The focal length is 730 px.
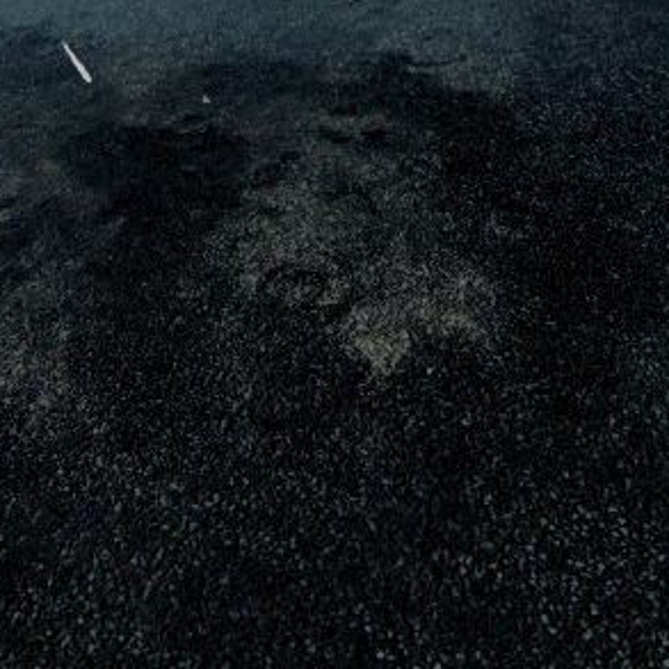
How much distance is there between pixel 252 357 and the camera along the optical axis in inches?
67.1

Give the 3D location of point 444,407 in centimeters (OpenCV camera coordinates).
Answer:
(23, 15, 153)

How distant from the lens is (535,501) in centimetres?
136

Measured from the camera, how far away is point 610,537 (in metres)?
1.29

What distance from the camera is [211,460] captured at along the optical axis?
1509 millimetres

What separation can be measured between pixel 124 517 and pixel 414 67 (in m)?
1.91

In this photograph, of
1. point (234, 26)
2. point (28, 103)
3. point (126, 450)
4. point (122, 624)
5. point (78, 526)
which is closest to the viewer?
point (122, 624)

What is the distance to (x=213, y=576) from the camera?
4.35ft

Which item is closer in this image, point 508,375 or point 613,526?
point 613,526

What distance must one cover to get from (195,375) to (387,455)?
0.50m

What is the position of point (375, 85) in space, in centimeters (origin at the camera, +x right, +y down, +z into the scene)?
(14, -88, 256)

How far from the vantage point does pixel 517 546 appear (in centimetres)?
130

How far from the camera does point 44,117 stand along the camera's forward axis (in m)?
2.73

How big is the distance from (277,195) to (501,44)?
112 cm

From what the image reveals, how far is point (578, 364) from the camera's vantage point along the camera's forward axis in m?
1.57

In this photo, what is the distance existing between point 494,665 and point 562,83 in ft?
6.21

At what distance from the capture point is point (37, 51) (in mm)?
3203

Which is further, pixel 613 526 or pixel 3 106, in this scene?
pixel 3 106

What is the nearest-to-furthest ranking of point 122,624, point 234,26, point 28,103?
point 122,624 < point 28,103 < point 234,26

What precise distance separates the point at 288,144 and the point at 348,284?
2.40ft

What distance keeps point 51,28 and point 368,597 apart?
3164mm

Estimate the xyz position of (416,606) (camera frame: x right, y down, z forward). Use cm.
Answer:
(14, 46, 124)

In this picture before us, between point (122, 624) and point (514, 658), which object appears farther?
point (122, 624)
